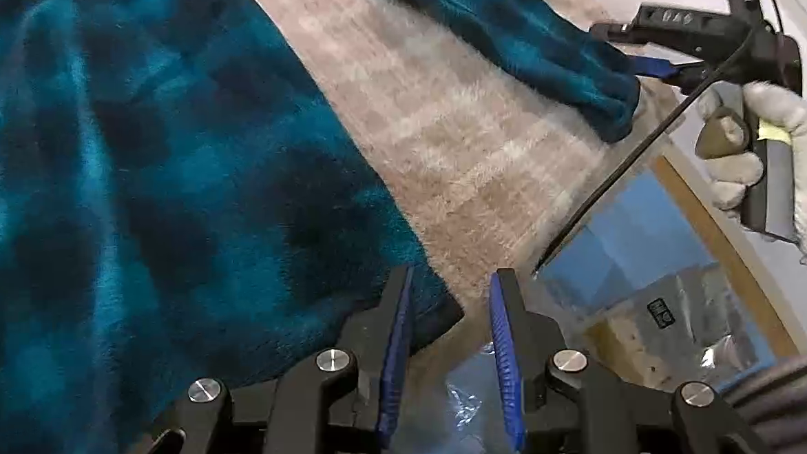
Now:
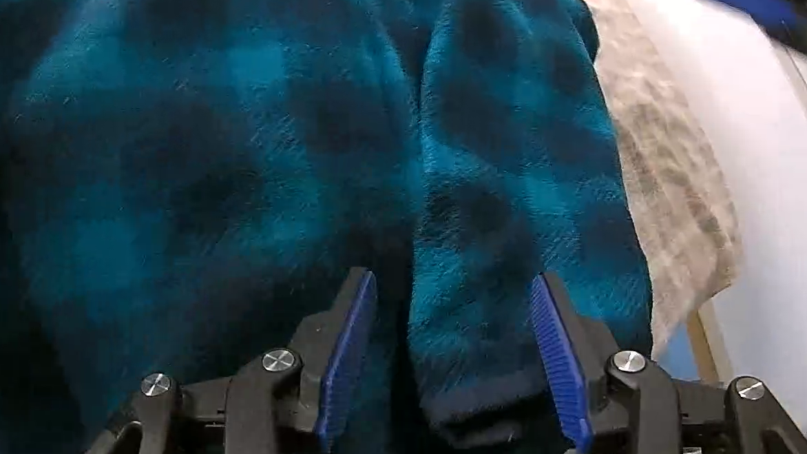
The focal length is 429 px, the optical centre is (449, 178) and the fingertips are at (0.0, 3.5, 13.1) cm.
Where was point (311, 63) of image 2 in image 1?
[12, 108]
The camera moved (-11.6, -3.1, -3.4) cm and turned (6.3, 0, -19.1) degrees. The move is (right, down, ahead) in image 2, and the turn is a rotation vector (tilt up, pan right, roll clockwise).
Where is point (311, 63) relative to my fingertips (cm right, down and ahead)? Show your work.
In image 1: (12, 108)
Lens distortion: too large to triangulate
Depth: about 13.1 cm
Right of the camera: about -4.5 cm
Down from the camera: about -3.8 cm
From the fingertips = (right, down, depth) - fingertips = (-4.5, -3.8, 13.1) - (0.0, 3.5, 13.1) = (-4.5, -7.3, 0.0) cm
Between the fingers? no
